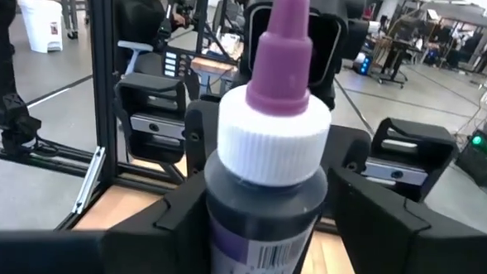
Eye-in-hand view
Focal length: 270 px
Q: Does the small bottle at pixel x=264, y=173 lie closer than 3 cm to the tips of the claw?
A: Nope.
